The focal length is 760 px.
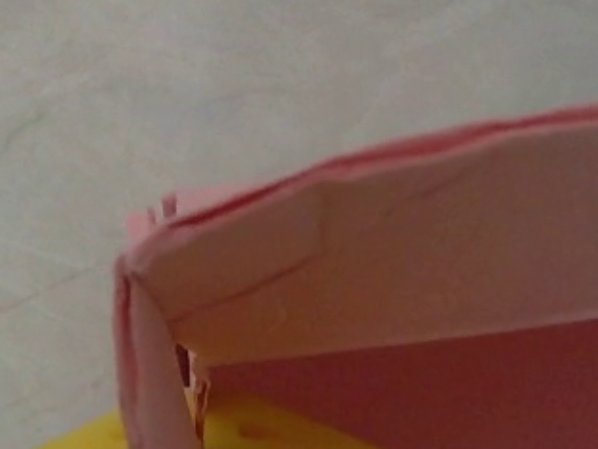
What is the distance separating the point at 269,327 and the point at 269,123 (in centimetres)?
16.2

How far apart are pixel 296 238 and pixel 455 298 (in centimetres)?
2.1

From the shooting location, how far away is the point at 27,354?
7.17 inches

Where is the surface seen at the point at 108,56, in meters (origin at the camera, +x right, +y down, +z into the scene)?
(-0.066, -0.058, 0.252)

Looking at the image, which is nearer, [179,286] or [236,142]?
[179,286]

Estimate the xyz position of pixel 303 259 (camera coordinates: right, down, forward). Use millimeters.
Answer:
(0, 3, 74)

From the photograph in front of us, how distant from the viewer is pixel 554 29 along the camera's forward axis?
27.2cm

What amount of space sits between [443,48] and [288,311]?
0.666 feet

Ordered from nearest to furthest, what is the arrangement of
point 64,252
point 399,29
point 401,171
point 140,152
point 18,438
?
point 401,171 < point 18,438 < point 64,252 < point 140,152 < point 399,29

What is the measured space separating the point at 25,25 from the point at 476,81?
0.16m

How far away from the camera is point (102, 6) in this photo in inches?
10.57

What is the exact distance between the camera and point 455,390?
180mm

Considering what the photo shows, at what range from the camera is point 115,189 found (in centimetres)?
21.6

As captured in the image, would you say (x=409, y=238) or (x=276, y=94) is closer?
(x=409, y=238)

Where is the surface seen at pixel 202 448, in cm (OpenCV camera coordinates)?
(-1.0, 2.2, 7.6)

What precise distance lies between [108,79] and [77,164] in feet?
0.13

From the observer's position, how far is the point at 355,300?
80 mm

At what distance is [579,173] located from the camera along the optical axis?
2.95 inches

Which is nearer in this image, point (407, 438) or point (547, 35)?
point (407, 438)

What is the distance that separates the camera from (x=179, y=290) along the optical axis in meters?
0.07

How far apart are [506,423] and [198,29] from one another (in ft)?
0.53

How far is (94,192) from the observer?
215 millimetres

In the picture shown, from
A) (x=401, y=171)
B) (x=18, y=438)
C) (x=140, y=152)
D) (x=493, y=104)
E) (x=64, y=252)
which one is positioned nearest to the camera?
(x=401, y=171)
